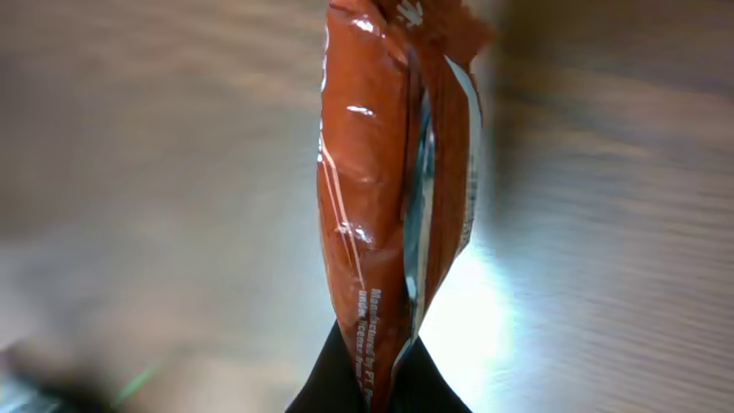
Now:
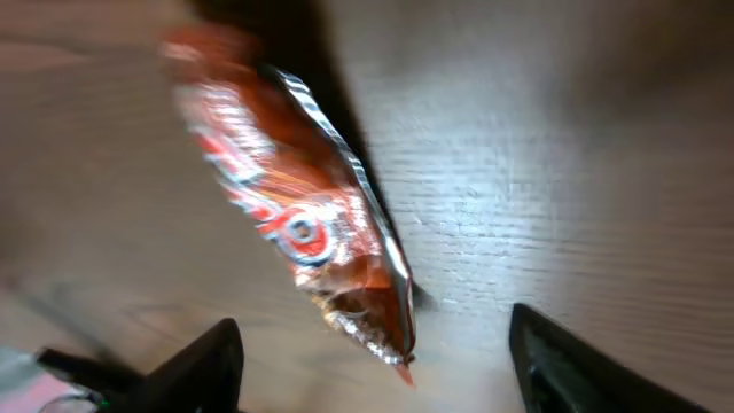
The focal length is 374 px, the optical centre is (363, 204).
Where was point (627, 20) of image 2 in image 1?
out of view
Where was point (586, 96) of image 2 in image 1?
out of view
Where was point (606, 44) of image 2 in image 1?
out of view
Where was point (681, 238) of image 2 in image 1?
out of view
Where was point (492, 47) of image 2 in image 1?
out of view
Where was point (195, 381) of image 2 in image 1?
on the gripper
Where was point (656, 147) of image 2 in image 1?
out of view
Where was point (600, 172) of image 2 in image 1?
out of view
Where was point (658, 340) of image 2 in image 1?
out of view
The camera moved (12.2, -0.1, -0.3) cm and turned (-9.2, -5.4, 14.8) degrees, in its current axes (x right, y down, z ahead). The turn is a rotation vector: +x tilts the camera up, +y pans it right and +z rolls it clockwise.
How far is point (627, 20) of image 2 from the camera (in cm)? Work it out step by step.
Match in image 1: out of view, so can't triangulate
Depth by eye ≈ 8.5 cm
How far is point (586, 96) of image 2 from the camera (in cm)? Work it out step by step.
Match in image 1: out of view, so can't triangulate
Depth by eye ≈ 9.8 cm
